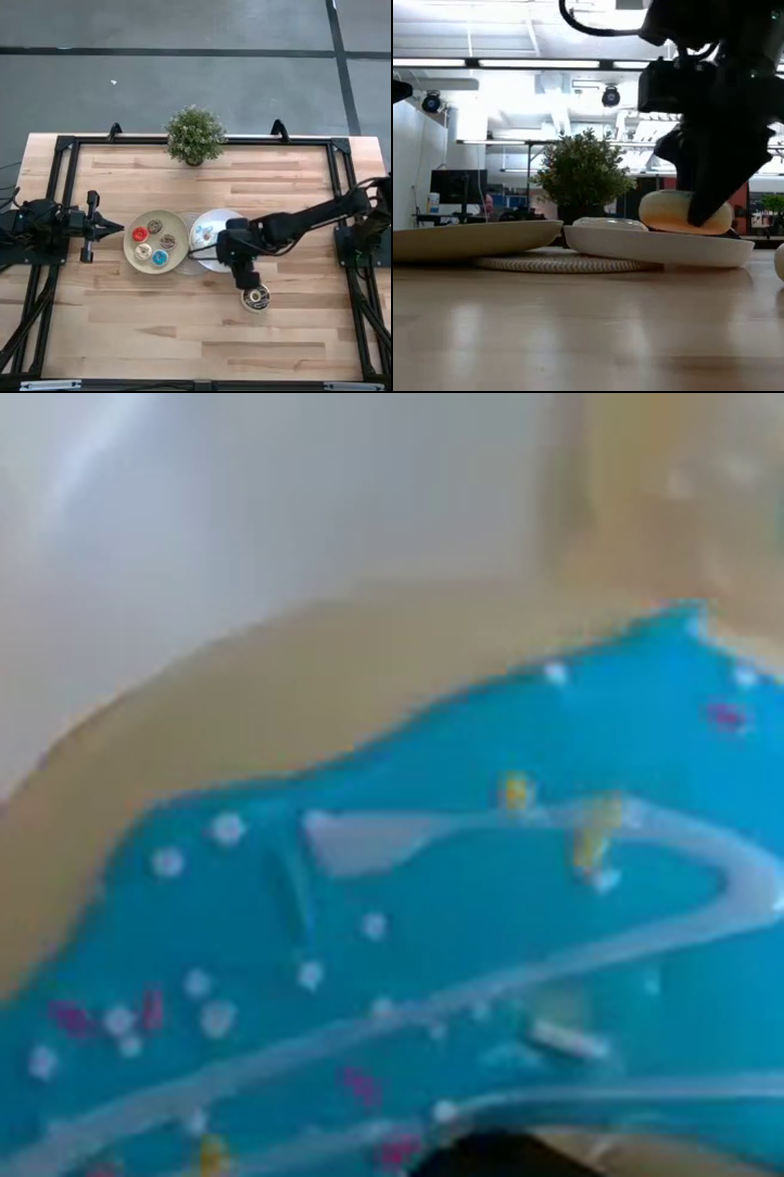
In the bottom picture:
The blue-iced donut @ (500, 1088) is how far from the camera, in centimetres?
roughly 8.6 cm
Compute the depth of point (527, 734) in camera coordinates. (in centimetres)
roughly 8.6 cm
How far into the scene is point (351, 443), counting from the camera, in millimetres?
roughly 135 mm
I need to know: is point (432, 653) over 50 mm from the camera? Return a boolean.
true
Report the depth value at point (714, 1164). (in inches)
roughly 3.5 in
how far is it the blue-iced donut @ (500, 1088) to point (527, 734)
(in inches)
roughly 0.7 in
